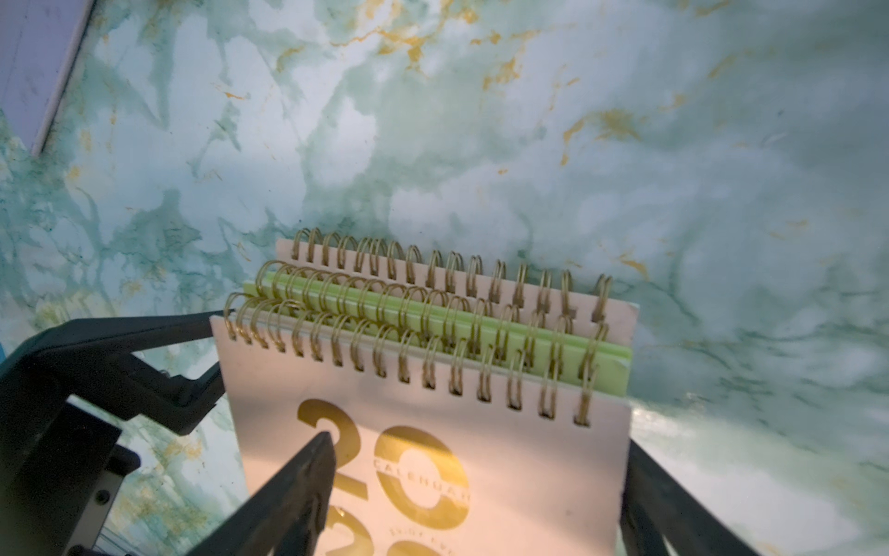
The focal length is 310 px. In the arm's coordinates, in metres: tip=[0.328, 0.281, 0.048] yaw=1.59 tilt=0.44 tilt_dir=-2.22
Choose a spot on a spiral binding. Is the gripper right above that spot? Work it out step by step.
Spiral binding: at (266, 309)
Where the gripper would land: (463, 449)
Gap right in the image ≈ -0.081 m
Gap up in the image ≈ 0.032 m
Image right, in the arm's axes = (cos(yaw), sin(yaw)) = (cos(1.59), sin(1.59)) = (-0.019, 1.000)
Image up, in the arm's axes = (-sin(yaw), cos(yaw)) = (-1.000, -0.019)
Move = gap right · image right + gap up · image up = -0.081 · (-0.019, 1.000) + 0.032 · (-1.000, -0.019) = (-0.030, -0.082) m
Target = tip + move = (0.328, 0.281) + (-0.030, -0.082) = (0.298, 0.199) m
Length of the move = √((-0.030)² + (-0.082)²) = 0.087 m
Lined up (within 0.02 m)? 0.087 ≥ 0.02, so no
